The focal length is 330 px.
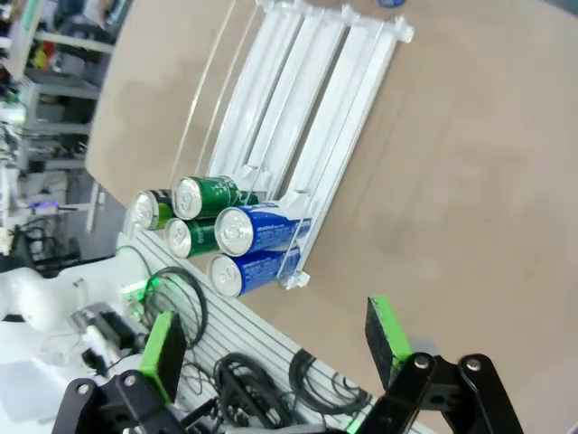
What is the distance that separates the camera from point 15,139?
5.157ft

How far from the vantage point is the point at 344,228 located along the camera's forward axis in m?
0.43

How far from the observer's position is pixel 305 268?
0.46m

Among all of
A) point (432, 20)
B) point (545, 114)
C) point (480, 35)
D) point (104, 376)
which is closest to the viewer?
point (545, 114)

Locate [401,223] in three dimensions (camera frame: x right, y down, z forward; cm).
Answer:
(13.7, -0.1, 38.8)

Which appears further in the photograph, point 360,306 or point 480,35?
point 360,306

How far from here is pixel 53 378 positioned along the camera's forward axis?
2.578 feet

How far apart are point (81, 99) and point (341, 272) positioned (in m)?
2.51

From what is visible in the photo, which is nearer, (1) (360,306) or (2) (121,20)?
(1) (360,306)

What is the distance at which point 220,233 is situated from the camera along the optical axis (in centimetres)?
35.1

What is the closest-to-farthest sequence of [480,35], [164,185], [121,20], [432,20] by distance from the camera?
[480,35] → [432,20] → [164,185] → [121,20]

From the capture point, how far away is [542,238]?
0.984ft

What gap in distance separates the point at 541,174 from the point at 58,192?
326.8 cm

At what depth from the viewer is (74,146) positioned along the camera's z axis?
6.823ft

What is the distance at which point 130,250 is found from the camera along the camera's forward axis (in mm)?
886

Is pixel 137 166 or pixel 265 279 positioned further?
pixel 137 166

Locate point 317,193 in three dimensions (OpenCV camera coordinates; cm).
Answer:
(3.7, -4.2, 43.3)

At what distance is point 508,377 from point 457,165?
0.28 meters

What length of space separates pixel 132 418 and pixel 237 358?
0.69m

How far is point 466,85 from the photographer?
327 millimetres

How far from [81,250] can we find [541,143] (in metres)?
3.23

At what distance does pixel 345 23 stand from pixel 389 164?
0.20 meters

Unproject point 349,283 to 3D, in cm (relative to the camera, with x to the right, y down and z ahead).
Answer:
(8.0, 7.8, 43.1)
